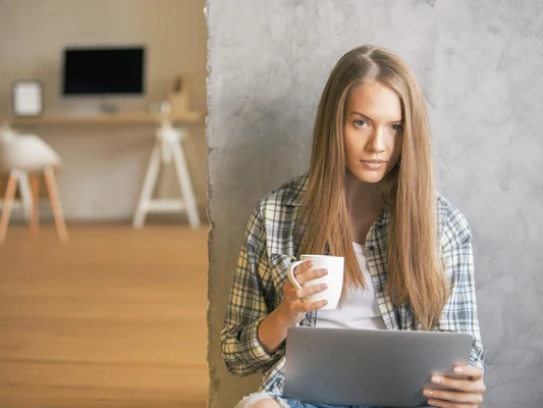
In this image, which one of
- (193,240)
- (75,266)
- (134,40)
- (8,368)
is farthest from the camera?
(134,40)

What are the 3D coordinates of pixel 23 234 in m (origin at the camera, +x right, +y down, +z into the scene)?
(-1.89, 0.23, 5.74)

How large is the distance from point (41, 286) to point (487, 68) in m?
2.67

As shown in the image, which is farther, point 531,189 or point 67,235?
point 67,235

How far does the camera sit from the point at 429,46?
4.92ft

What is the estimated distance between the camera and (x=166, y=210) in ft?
21.3

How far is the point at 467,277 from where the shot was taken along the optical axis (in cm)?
130

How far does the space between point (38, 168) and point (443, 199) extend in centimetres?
450

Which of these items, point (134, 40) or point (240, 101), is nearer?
point (240, 101)

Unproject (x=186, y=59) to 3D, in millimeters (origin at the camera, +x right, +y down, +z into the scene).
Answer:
(-733, -1250, 6523)

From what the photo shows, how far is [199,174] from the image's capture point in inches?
259

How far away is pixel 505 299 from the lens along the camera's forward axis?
1555 millimetres

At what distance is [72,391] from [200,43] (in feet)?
15.7

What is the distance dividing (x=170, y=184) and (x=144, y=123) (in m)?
0.57

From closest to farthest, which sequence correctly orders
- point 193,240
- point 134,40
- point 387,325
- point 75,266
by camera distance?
1. point 387,325
2. point 75,266
3. point 193,240
4. point 134,40

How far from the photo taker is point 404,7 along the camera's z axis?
1.50 meters

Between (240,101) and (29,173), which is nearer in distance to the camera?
(240,101)

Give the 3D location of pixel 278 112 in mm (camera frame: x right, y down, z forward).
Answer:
(15, -187, 1545)

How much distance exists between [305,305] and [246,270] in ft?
0.93

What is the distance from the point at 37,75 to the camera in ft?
21.8

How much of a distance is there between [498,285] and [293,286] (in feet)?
2.11

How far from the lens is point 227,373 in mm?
1588

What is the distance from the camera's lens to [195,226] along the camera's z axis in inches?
243
